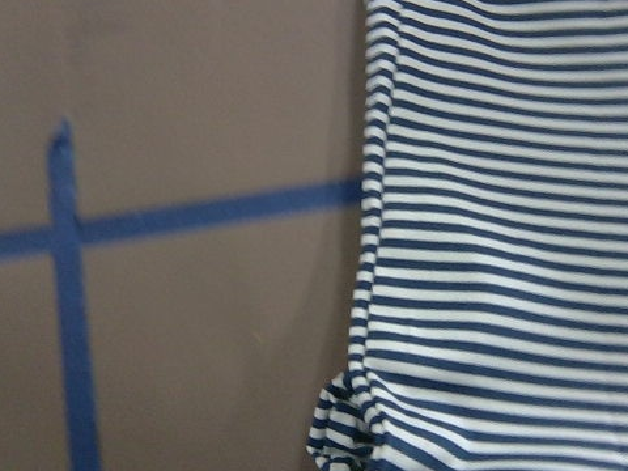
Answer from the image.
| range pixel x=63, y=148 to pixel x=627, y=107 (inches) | 9 |
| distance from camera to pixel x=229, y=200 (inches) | 9 |
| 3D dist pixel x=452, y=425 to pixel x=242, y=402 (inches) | 3 |
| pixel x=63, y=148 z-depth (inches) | 9 |
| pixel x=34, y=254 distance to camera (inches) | 9 |
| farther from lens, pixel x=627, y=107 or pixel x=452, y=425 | pixel x=627, y=107 |
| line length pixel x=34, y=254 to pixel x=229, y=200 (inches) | 3 |
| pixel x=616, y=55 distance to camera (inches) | 10 |
